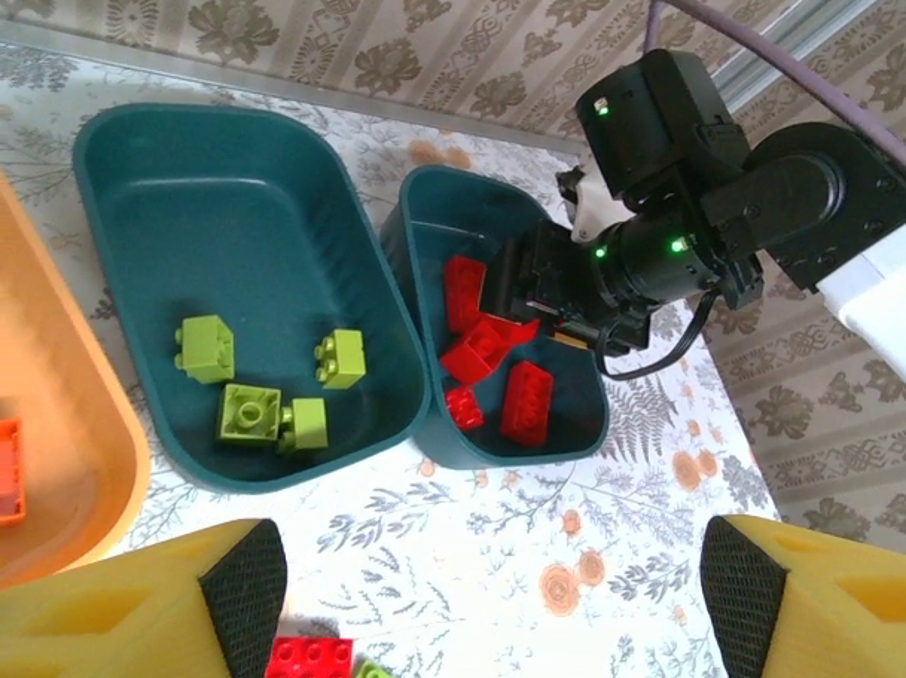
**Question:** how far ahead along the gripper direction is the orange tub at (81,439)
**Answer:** 180 mm

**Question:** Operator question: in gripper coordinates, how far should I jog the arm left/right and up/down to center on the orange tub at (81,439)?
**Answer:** 216 mm left, 113 mm down

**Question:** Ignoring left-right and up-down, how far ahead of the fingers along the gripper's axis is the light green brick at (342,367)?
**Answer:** 263 mm

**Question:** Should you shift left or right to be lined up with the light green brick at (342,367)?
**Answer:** Left

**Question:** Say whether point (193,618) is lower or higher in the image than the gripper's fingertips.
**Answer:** Lower

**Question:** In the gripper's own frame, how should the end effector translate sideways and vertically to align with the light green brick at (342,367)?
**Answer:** 94 mm left, 116 mm down

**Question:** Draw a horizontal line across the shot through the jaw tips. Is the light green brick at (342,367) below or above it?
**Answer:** Above

